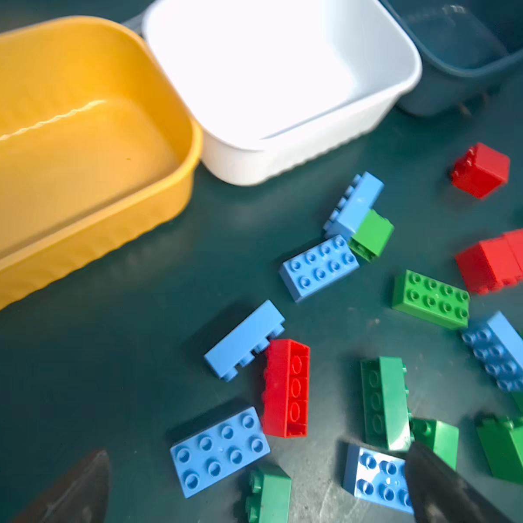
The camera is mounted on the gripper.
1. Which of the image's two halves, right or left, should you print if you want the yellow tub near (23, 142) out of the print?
right
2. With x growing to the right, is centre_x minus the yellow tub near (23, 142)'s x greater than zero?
yes
